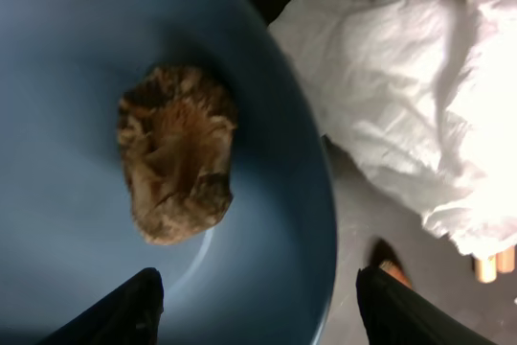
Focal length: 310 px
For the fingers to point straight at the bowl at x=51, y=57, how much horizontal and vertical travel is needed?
7.8 centimeters to the left, 6.1 centimeters up
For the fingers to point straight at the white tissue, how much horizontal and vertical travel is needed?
5.8 centimeters to the right, 4.8 centimeters up
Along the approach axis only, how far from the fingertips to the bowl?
5.1 centimeters
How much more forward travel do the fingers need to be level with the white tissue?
3.0 centimeters
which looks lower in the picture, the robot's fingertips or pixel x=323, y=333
pixel x=323, y=333
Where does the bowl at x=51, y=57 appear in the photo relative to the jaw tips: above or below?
above
